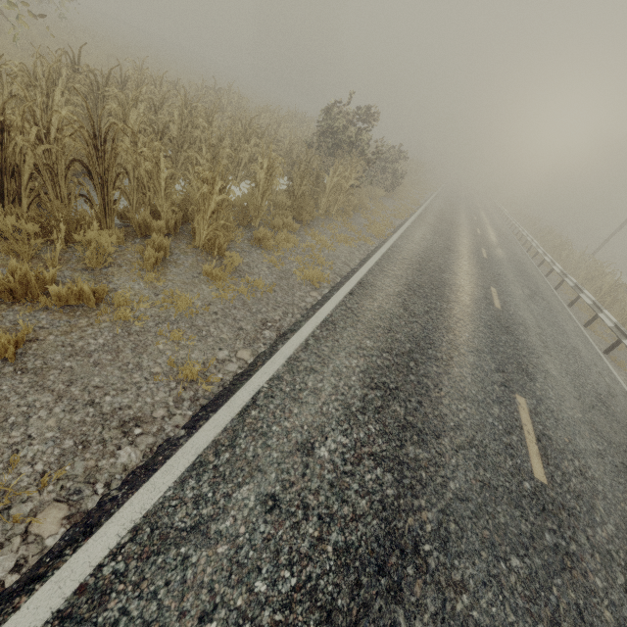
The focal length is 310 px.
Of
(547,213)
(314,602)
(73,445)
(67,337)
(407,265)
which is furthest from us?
(547,213)

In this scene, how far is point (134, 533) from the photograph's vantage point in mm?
2195

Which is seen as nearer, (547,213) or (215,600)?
(215,600)

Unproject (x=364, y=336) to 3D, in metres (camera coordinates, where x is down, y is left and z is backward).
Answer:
(0.38, -0.86, -5.21)

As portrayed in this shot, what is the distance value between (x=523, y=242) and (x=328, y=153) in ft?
65.2

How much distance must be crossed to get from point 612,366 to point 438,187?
31.2 meters

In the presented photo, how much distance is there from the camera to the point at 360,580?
2416mm

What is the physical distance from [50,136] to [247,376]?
178 inches

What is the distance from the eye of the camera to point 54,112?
4375 mm

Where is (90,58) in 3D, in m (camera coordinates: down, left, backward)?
(-12.25, 10.70, -15.05)

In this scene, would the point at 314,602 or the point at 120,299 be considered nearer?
the point at 314,602

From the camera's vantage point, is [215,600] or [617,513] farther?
[617,513]

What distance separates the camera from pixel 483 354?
20.4ft

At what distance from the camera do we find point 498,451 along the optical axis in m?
4.13

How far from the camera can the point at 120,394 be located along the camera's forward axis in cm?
311

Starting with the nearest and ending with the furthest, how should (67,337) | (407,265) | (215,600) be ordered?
(215,600) < (67,337) < (407,265)

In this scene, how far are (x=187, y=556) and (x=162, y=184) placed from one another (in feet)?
18.8

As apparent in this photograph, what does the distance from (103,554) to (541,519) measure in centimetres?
424

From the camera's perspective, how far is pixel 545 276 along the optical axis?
1683 cm

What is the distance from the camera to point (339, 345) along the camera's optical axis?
4.79 m

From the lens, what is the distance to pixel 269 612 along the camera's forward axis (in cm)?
209
